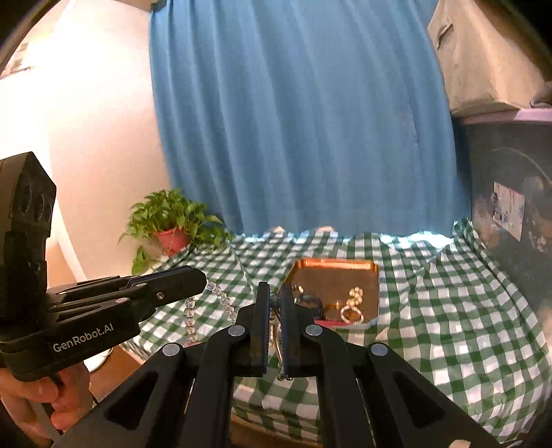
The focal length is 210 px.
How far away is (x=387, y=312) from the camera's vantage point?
394 millimetres

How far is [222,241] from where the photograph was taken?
92.3 centimetres

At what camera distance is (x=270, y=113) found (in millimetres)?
681

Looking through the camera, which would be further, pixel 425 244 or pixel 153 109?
pixel 153 109

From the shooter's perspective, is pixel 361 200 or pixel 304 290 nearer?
pixel 304 290

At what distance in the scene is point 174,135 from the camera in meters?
0.87

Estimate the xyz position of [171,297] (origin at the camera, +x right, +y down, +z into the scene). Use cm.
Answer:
(-6.6, 4.0, 11.9)

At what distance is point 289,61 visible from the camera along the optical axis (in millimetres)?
595

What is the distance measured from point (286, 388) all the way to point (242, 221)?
2.320 ft

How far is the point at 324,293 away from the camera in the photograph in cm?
51.8

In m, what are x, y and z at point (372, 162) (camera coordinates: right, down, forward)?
(0.314, -0.228, 0.603)

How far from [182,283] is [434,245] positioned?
766 millimetres

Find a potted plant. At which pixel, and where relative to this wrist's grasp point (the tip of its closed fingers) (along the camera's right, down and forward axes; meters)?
(171, 238), offset (-0.426, -0.018, 0.674)

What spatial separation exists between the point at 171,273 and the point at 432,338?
0.43 meters

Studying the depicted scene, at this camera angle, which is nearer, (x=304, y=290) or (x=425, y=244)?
(x=304, y=290)

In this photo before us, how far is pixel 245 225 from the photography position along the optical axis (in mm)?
907

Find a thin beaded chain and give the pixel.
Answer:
[276, 339]

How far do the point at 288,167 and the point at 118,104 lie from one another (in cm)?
87.3

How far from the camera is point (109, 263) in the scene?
69.2cm
